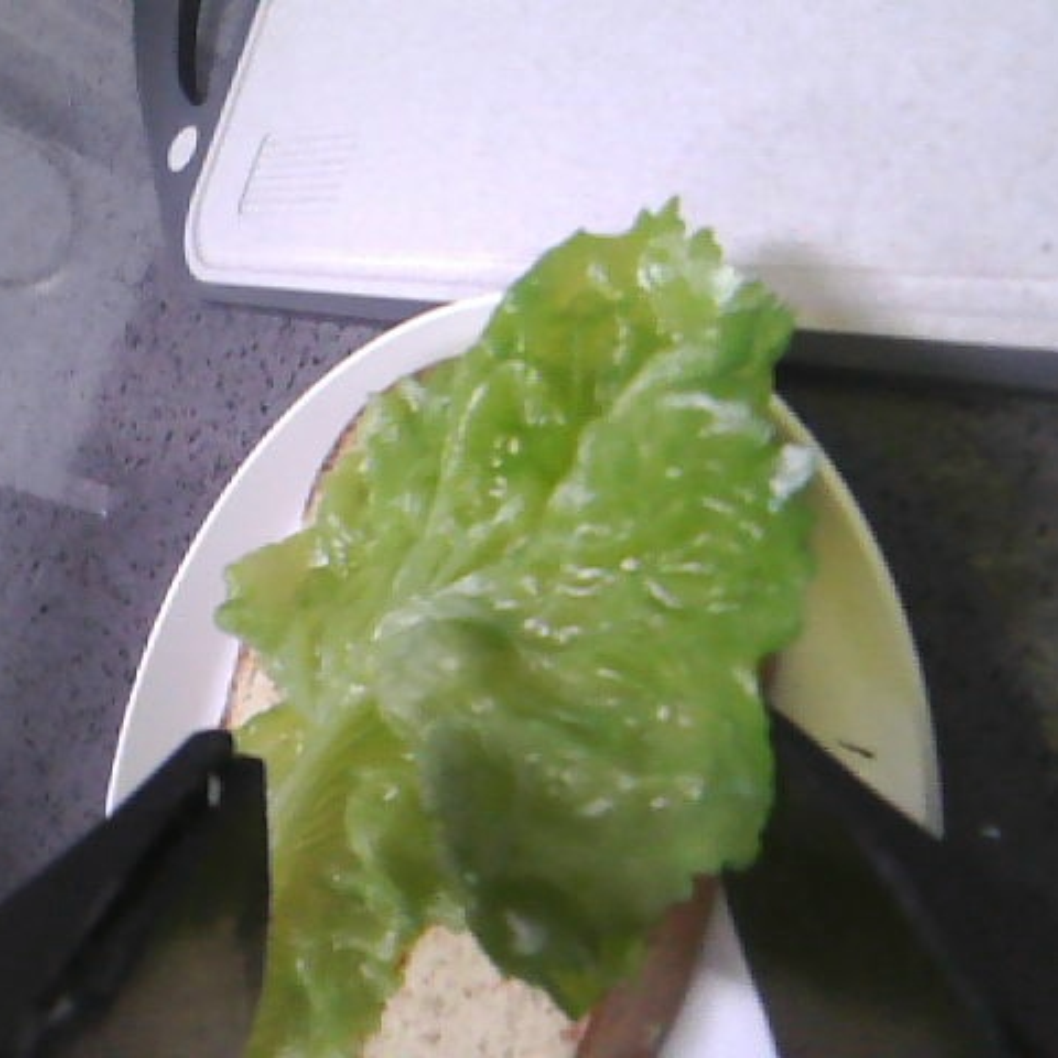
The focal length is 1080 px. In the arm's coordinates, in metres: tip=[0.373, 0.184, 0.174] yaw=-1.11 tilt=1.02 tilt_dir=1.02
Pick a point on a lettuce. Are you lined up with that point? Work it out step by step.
Lettuce: at (560, 598)
Going straight down, the gripper lands at: (492, 801)
Gap right in the image ≈ 0.008 m
Gap up in the image ≈ 0.021 m
Image right, in the arm's axes = (cos(yaw), sin(yaw)) = (cos(-1.11), sin(-1.11)) = (0.445, -0.896)
Image up, in the arm's axes = (-sin(yaw), cos(yaw)) = (0.896, 0.445)
Move = gap right · image right + gap up · image up = 0.008 · (0.445, -0.896) + 0.021 · (0.896, 0.445) = (0.022, 0.002) m
Goal = tip + move = (0.373, 0.184) + (0.022, 0.002) = (0.395, 0.186) m
Distance to move = √(0.022² + 0.002²) = 0.022 m
Lined up (within 0.02 m)? 0.022 ≥ 0.02, so no
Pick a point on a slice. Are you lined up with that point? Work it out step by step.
Slice: at (452, 1003)
Going straight down, the gripper lands at: (492, 801)
Gap right in the image ≈ -0.045 m
Gap up in the image ≈ -0.018 m
Image right, in the arm's axes = (cos(yaw), sin(yaw)) = (cos(-1.11), sin(-1.11)) = (0.445, -0.896)
Image up, in the arm's axes = (-sin(yaw), cos(yaw)) = (0.896, 0.445)
Move = gap right · image right + gap up · image up = -0.045 · (0.445, -0.896) + (-0.018) · (0.896, 0.445) = (-0.036, 0.032) m
Goal = tip + move = (0.373, 0.184) + (-0.036, 0.032) = (0.337, 0.216) m
Distance to move = √((-0.036)² + 0.032²) = 0.048 m
Lined up (within 0.02 m)? 0.048 ≥ 0.02, so no
